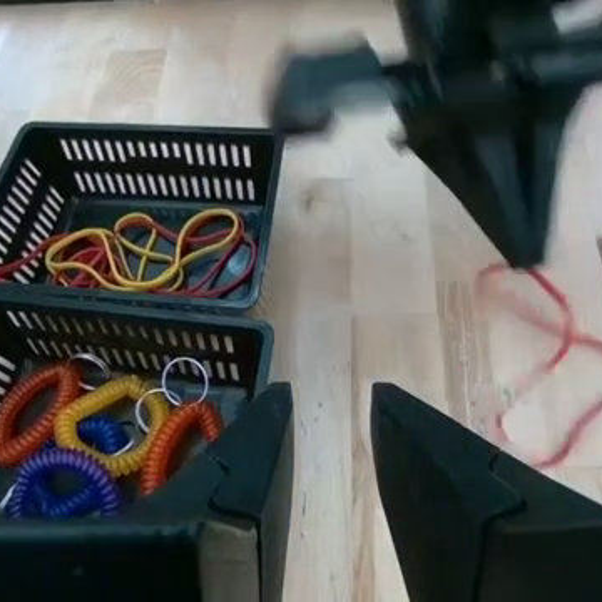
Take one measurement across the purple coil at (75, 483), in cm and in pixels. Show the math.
Physical size ~ 4.5 cm
Edges: (15, 483), (114, 483)
Size in pixels = 114 - 15 = 99 px
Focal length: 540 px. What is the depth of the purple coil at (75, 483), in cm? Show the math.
Distance from the camera = focal length * physical size / size in pixels = 540 * 4.5 / 99 = 24.5 cm
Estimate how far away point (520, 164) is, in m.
0.213
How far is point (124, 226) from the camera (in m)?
0.331
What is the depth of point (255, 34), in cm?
42.6
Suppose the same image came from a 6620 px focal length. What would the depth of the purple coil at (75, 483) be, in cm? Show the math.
Distance from the camera = focal length * physical size / size in pixels = 6620 * 4.5 / 99 = 300.9 cm
